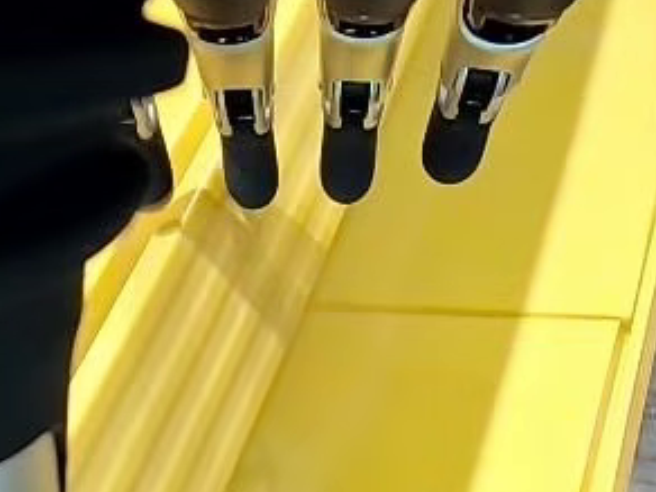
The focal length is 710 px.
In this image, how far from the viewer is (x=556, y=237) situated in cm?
49.6

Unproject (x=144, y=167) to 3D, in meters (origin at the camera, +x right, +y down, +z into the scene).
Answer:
(-0.018, -0.008, 0.071)

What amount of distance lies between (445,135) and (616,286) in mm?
329

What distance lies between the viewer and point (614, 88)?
0.56m

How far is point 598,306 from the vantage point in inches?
17.70

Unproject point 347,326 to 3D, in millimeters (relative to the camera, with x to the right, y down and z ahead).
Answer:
(14, 62, 533)

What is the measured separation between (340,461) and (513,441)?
0.12m

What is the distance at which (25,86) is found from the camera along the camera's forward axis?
0.05 meters

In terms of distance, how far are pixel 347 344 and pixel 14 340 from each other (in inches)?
18.47

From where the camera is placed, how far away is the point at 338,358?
1.708 feet

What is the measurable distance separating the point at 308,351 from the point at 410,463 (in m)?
0.13

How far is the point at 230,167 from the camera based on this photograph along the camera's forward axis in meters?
0.18

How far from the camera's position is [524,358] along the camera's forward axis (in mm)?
452

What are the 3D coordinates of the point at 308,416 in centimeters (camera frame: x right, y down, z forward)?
(-1.4, 12.3, 49.9)

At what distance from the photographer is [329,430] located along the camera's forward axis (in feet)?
1.59

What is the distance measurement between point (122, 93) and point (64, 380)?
0.03m

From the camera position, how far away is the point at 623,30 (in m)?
0.59
